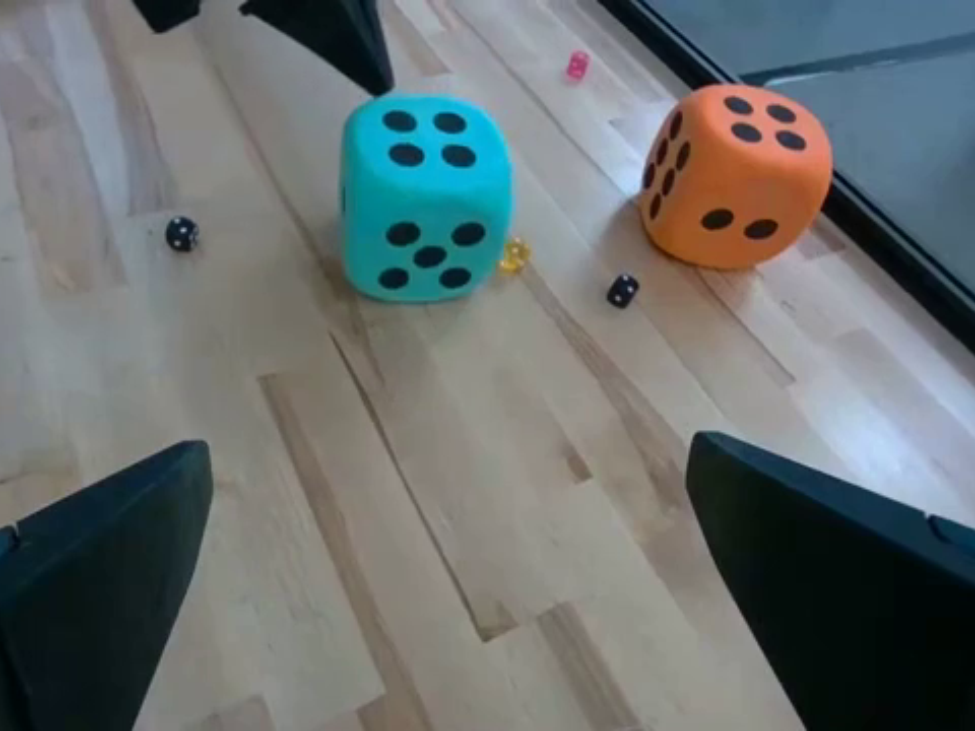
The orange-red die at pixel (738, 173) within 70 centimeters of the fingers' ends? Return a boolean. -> True
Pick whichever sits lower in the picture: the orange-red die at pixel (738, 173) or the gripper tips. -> The gripper tips
